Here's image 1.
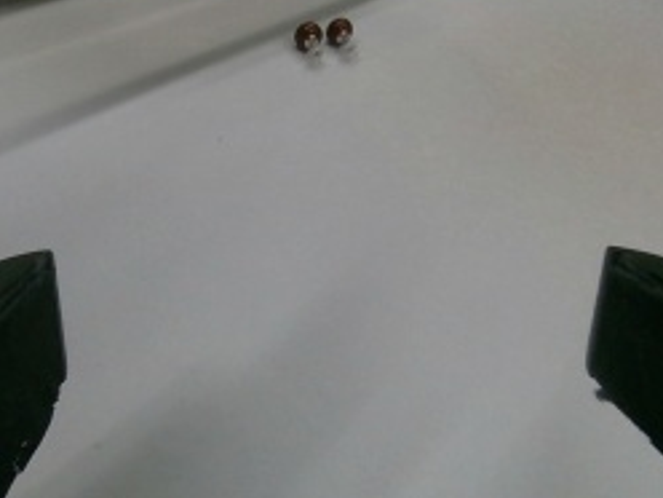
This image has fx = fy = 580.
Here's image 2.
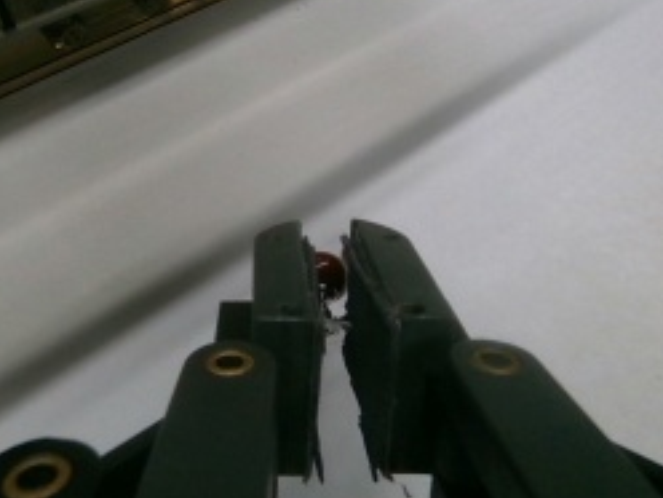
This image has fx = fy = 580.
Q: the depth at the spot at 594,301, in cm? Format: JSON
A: {"answer_cm": 14.9}
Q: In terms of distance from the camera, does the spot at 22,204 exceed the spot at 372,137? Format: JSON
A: {"answer": false}
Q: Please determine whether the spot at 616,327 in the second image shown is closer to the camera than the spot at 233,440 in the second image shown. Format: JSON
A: {"answer": false}
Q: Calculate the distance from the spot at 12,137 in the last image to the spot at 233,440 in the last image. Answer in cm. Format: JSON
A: {"answer_cm": 12.6}
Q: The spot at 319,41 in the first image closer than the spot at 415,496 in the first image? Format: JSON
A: {"answer": false}
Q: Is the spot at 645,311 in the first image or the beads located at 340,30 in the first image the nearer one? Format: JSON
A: {"answer": "spot at 645,311 in the first image"}
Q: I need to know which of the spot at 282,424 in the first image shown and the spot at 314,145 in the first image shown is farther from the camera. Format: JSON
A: {"answer": "spot at 314,145 in the first image shown"}
